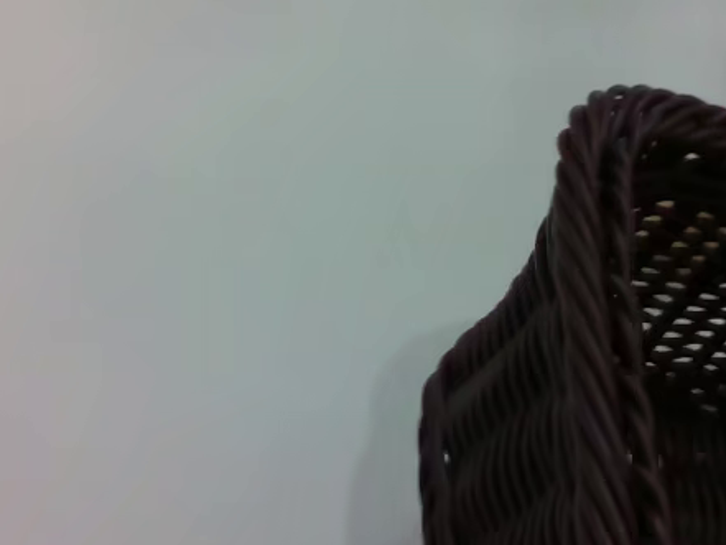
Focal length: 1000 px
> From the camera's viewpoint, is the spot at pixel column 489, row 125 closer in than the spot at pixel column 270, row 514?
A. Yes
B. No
B.
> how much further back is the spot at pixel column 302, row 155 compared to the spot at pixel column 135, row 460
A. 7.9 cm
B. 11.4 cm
A.
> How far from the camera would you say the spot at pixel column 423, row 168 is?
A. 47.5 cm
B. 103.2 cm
A.
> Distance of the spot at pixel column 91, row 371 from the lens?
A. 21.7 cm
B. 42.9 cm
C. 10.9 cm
B.
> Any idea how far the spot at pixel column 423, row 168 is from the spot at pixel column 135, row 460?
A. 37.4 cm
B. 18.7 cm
B.
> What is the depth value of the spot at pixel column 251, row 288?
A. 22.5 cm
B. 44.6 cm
B.
